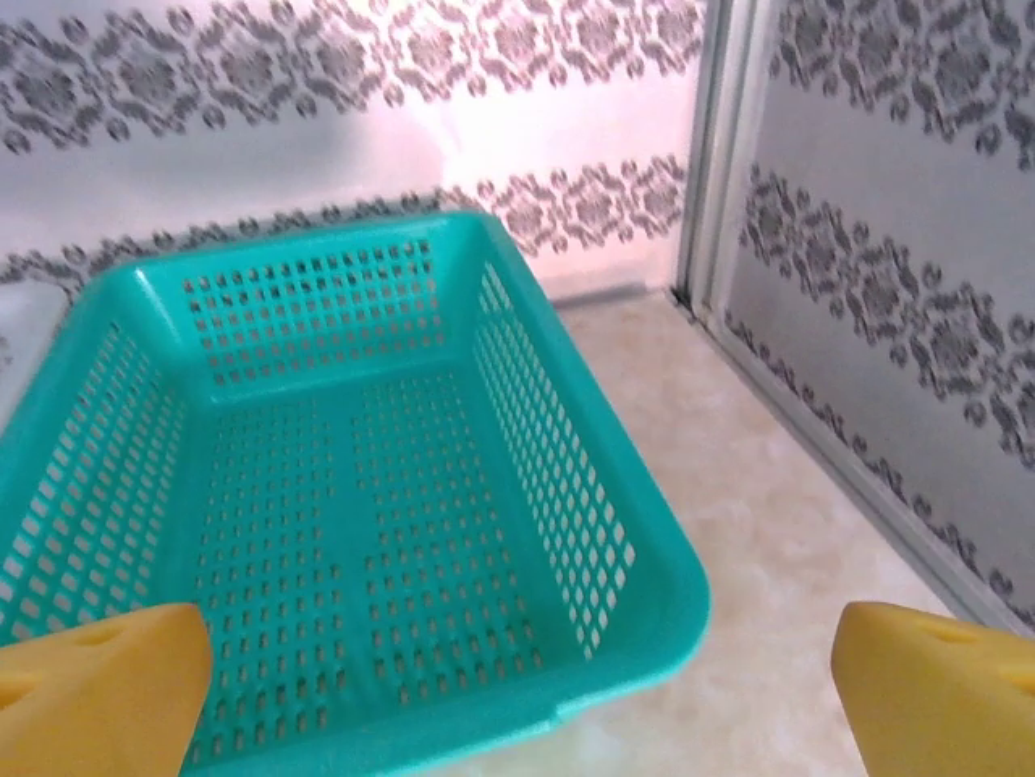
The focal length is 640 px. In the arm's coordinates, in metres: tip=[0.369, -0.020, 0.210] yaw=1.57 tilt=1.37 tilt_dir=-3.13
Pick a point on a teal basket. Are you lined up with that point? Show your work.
Teal basket: at (346, 441)
Spot straight below the gripper: below the picture
Gap right in the picture ~ -0.122 m
Gap up in the picture ~ 0.259 m
Picture right, in the arm's axes = (cos(yaw), sin(yaw)) = (cos(1.57), sin(1.57)) = (0.001, 1.000)
Picture up, in the arm's axes = (-sin(yaw), cos(yaw)) = (-1.000, 0.001)
Move = gap right * picture right + gap up * picture up = -0.122 * (0.001, 1.000) + 0.259 * (-1.000, 0.001) = (-0.259, -0.122) m
Goal = tip + move = (0.369, -0.020) + (-0.259, -0.122) = (0.110, -0.142) m
Length of the move = sqrt((-0.259)**2 + (-0.122)**2) = 0.286 m
Lined up (within 0.02 m)? 0.286 >= 0.02, so no
